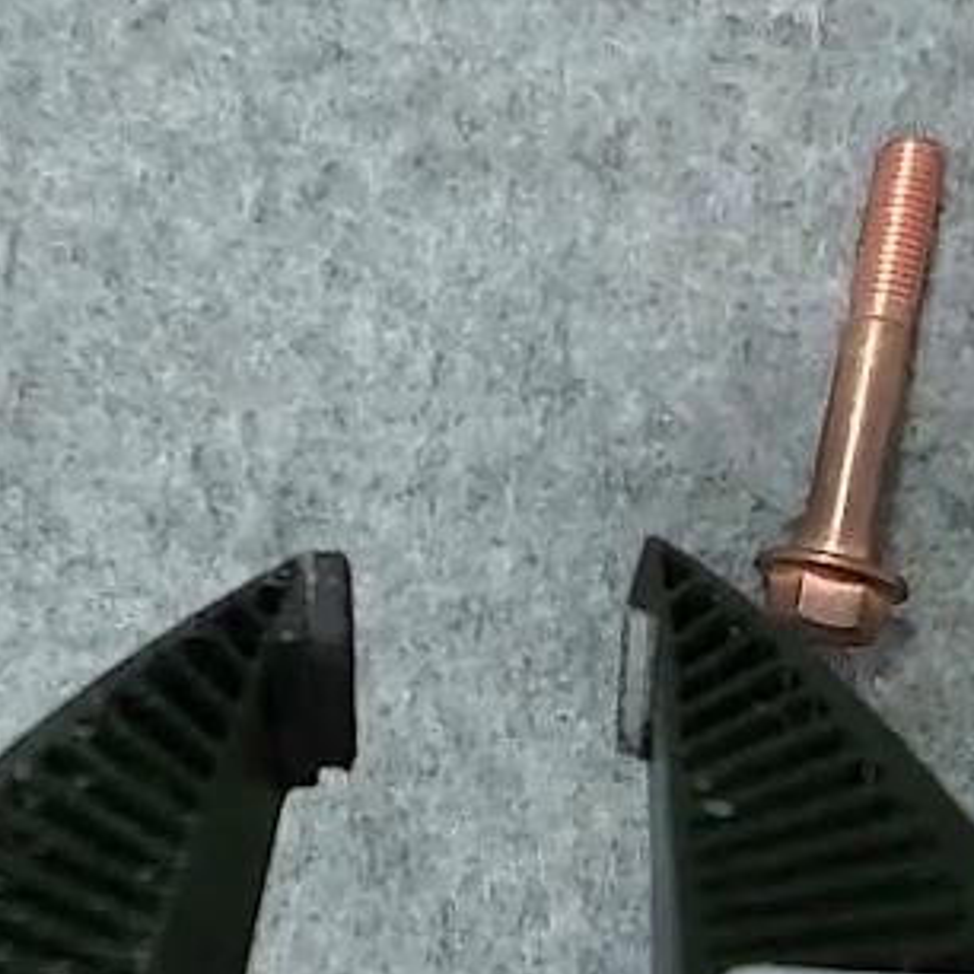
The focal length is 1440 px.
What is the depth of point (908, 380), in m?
0.206
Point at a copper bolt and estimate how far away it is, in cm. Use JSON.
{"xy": [832, 584], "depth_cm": 18.8}
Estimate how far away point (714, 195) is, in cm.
21.4
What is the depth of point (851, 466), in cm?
19.6
